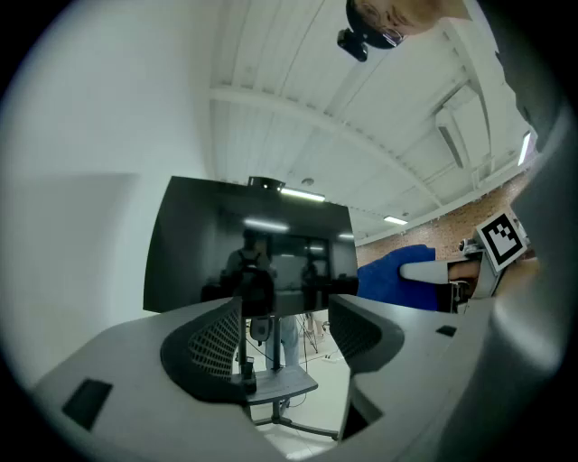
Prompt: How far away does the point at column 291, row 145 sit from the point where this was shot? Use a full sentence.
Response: The point at column 291, row 145 sits 174 centimetres from the camera.

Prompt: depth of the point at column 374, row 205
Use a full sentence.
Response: The distance from the camera to the point at column 374, row 205 is 325 centimetres.

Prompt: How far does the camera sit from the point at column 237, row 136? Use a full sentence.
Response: In camera coordinates, the point at column 237, row 136 has a depth of 156 centimetres.

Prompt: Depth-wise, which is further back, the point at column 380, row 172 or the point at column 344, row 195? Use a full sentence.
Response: Measured from the camera, the farther of the point at column 380, row 172 and the point at column 344, row 195 is the point at column 344, row 195.

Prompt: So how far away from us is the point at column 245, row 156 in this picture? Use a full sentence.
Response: The camera sees the point at column 245, row 156 at a depth of 190 centimetres.

